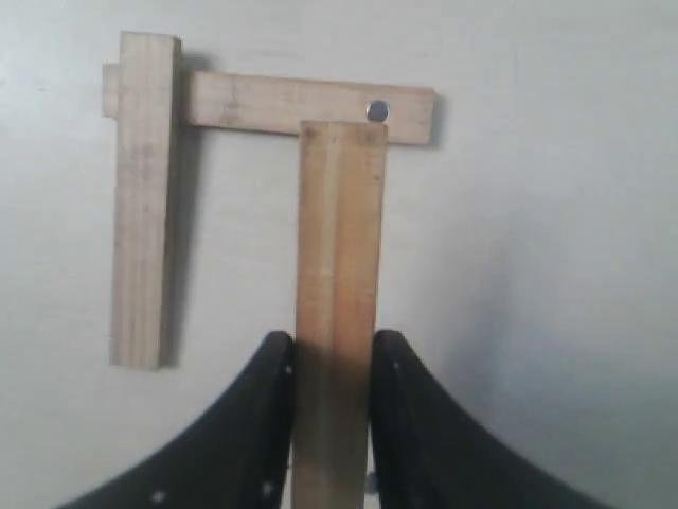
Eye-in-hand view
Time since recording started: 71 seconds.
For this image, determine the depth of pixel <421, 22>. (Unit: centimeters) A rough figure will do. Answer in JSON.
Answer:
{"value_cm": 17}
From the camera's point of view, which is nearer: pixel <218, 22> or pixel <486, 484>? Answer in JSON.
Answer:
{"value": "pixel <486, 484>"}
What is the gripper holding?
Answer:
The gripper is holding a flat wooden strip between its black fingers.
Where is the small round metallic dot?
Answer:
On the horizontal wooden piece, near its right end
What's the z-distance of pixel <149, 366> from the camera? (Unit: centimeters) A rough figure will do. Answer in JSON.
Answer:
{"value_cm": 18}
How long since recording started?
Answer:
It has been 71 seconds since recording started.
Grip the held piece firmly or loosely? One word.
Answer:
Firmly
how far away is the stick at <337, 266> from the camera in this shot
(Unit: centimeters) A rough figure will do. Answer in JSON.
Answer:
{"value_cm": 10}
